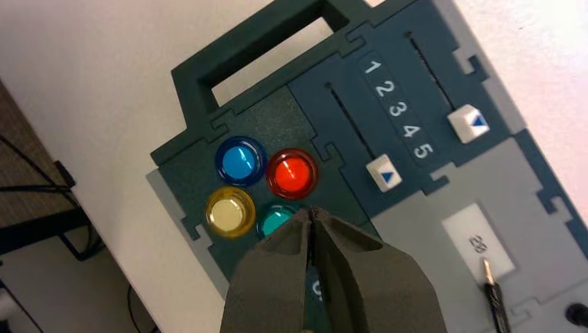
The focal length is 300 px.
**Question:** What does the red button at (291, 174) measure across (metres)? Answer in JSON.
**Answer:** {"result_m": 0.031}

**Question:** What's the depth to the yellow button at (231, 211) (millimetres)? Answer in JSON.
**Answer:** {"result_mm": 181}

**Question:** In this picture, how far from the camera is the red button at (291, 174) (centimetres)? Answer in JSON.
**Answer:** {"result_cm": 17.7}

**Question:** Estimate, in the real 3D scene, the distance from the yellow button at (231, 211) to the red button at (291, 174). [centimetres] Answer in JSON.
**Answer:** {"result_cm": 4.4}

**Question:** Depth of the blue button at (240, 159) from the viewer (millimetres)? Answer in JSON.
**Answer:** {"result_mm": 178}

